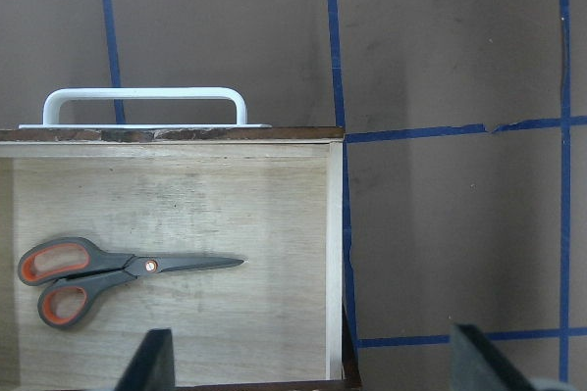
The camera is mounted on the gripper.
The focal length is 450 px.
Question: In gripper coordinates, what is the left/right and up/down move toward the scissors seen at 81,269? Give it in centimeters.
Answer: Move 18.1 centimeters left and 5.1 centimeters down.

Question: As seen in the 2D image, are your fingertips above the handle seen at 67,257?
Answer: No.

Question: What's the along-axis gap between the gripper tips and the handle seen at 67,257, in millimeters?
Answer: 240 millimeters along the approach axis.

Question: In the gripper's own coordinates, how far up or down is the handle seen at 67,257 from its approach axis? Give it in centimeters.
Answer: The gripper should go 4.2 centimeters down.

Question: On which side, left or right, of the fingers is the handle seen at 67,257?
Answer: Left, no doubt.

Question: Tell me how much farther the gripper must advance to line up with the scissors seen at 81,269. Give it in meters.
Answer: Still 0.233 meters.

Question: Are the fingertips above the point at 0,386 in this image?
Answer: Yes.

